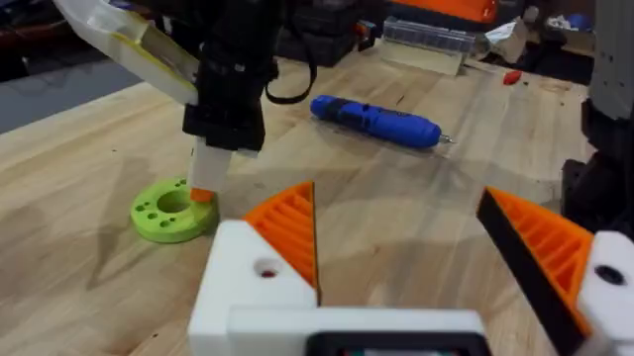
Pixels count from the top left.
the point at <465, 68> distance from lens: 0.846m
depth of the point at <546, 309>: 0.127m
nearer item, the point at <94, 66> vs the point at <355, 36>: The point at <355, 36>
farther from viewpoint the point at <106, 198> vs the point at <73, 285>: The point at <106, 198>
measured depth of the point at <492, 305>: 0.335m
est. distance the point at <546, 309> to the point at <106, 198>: 0.433m
